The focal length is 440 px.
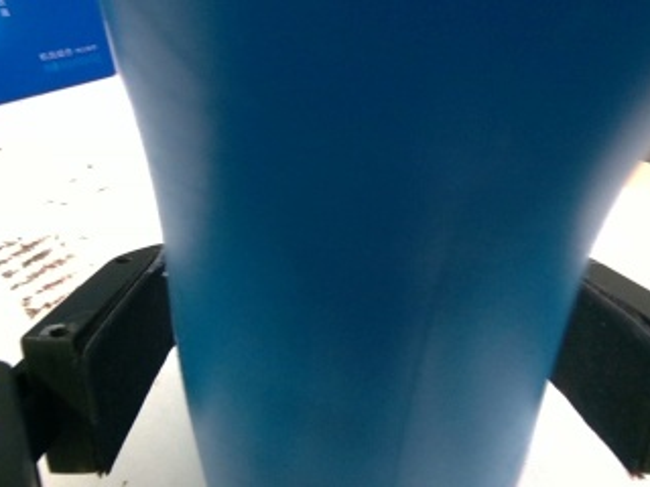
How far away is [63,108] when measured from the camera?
33.8 centimetres

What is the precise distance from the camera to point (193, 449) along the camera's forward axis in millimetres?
136

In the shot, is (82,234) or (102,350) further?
(82,234)

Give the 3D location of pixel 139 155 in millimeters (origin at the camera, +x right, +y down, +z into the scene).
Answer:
(-120, -57, 280)

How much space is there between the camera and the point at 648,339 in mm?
69

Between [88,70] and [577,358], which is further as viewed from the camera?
[88,70]

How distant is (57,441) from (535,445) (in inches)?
5.30

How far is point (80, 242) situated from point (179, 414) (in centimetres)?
11.4

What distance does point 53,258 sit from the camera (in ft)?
0.662

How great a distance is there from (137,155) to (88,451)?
0.814 ft

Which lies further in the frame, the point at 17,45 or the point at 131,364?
the point at 17,45

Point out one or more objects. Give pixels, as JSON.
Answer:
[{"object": "blue bottle", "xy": [360, 234]}]

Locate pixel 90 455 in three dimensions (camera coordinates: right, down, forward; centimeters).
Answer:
(-3.6, 3.2, 6.5)

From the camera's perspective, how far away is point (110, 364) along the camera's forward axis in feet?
0.223

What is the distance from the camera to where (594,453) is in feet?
0.460

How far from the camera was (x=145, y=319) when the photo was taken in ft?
0.264

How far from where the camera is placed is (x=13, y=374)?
0.060 meters
